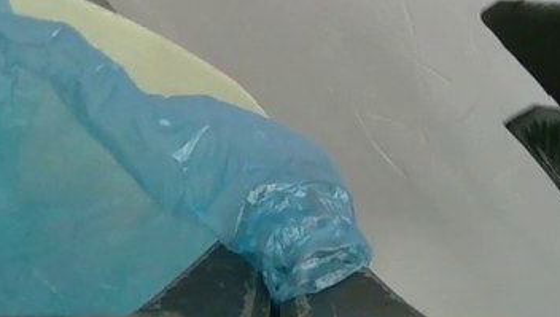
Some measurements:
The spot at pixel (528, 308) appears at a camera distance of 854 mm.
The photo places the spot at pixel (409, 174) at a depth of 823 mm.
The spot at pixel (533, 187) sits 783 mm from the camera.
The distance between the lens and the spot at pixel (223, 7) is 802 mm.
